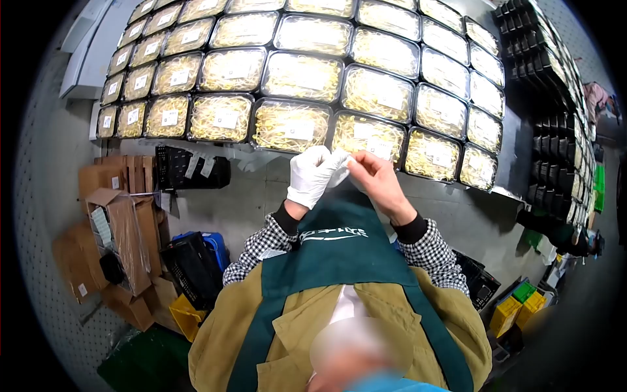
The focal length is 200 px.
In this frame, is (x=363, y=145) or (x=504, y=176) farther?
(x=504, y=176)

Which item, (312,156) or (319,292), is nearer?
(319,292)

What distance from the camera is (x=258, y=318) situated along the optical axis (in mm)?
207

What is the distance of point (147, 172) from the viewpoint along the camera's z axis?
45.00 inches

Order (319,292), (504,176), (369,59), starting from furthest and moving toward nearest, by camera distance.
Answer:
(504,176), (369,59), (319,292)

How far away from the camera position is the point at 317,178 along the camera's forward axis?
0.31 m

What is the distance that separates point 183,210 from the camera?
1.40 m

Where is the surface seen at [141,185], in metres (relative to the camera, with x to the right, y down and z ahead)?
(-1.554, -0.109, 1.187)

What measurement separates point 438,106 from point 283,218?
46.4cm

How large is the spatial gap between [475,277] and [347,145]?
3.180ft

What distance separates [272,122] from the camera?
422mm

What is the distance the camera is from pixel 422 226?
1.094 feet

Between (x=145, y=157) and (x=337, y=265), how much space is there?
181.0cm

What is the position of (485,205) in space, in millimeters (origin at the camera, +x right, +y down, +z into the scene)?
(1581, 65, 1521)

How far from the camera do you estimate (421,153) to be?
456 millimetres

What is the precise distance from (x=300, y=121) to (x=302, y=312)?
0.38 meters

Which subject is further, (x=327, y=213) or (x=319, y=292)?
(x=327, y=213)

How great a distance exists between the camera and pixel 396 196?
1.017ft

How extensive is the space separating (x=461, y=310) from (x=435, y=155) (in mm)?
388

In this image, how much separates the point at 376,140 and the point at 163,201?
1592 millimetres

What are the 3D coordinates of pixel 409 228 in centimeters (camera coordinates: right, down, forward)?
(15.6, 5.4, 34.2)

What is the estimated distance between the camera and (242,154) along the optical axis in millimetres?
1241

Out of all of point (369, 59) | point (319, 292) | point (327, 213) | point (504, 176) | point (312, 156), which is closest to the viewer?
point (319, 292)
